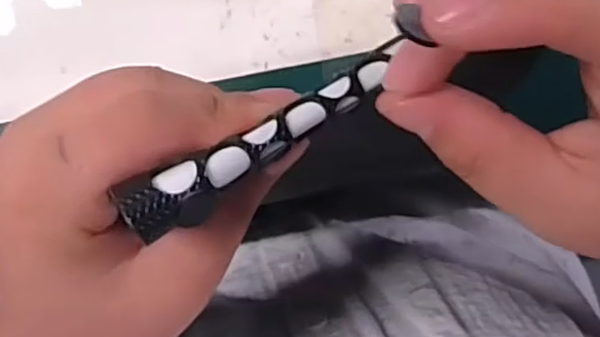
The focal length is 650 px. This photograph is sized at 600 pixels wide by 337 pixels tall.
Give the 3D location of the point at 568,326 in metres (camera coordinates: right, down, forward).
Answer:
(0.118, 0.069, 0.272)

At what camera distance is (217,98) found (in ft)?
0.54

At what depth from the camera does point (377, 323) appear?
288 millimetres

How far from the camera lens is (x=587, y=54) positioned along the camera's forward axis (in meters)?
0.11

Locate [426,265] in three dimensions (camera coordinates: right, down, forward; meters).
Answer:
(0.063, 0.048, 0.311)

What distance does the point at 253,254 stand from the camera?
0.39m

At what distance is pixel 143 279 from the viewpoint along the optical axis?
0.553 feet

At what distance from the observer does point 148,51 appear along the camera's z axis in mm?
260

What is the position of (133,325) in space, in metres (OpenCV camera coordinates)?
(-0.044, 0.042, 0.172)

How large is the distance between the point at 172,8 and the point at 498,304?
0.19 m

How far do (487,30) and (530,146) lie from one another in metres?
0.05

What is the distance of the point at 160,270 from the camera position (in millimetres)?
169

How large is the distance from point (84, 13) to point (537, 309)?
22.8 cm

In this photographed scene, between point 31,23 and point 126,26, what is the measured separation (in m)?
0.04

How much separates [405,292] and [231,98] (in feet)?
0.53

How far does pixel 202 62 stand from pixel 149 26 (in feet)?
0.08

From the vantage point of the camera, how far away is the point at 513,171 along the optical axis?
15.0 centimetres

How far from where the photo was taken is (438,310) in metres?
0.27
